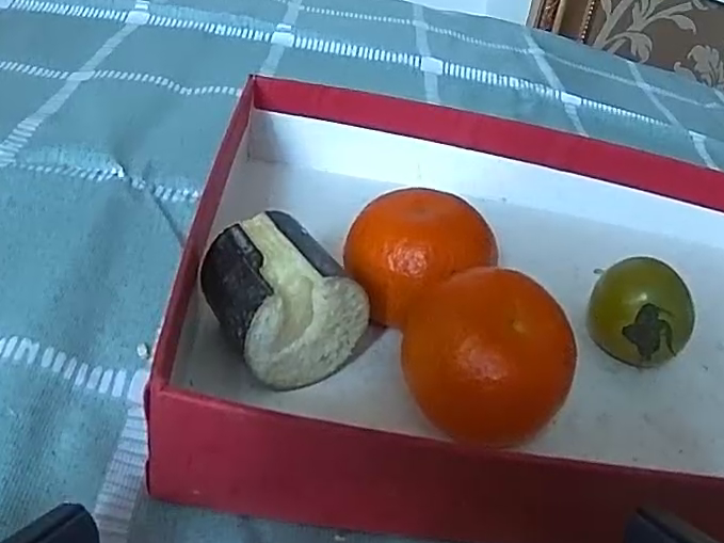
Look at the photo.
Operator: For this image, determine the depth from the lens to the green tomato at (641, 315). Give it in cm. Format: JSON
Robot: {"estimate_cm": 22.7}
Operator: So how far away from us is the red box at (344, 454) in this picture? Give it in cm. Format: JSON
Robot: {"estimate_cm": 15.5}
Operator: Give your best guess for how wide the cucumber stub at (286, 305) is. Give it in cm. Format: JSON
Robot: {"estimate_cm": 4.6}
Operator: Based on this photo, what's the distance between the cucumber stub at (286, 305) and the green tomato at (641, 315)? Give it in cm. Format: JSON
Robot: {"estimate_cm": 10.8}
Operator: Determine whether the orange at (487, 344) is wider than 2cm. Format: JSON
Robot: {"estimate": true}
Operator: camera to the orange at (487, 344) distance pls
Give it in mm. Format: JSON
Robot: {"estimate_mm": 183}
